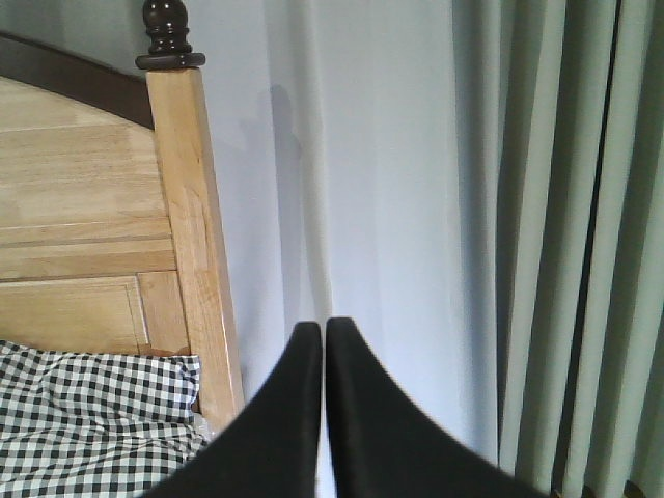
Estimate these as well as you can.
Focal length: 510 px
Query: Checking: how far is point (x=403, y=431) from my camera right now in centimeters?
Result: Approximately 7.7 centimeters.
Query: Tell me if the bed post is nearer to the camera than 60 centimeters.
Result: No.
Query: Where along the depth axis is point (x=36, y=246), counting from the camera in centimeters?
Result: Approximately 77.1 centimeters.
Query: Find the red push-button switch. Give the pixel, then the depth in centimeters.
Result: Not found.
